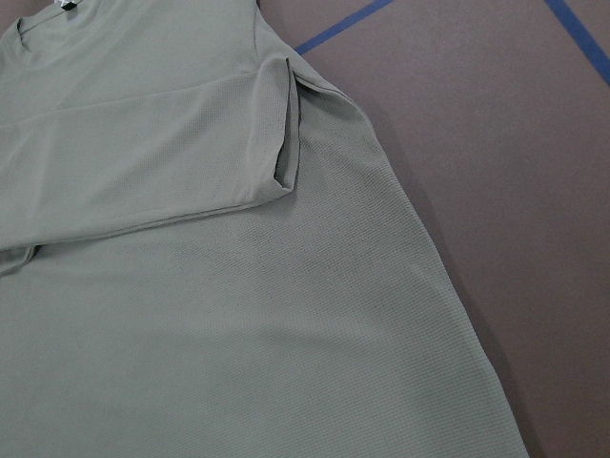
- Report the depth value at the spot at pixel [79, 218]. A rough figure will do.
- 42 cm
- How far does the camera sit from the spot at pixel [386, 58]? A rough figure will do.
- 34 cm
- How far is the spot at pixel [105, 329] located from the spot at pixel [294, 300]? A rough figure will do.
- 18 cm
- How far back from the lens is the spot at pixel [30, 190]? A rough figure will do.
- 46 cm
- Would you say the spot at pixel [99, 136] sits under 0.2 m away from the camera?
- no
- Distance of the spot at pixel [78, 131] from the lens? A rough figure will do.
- 46 cm
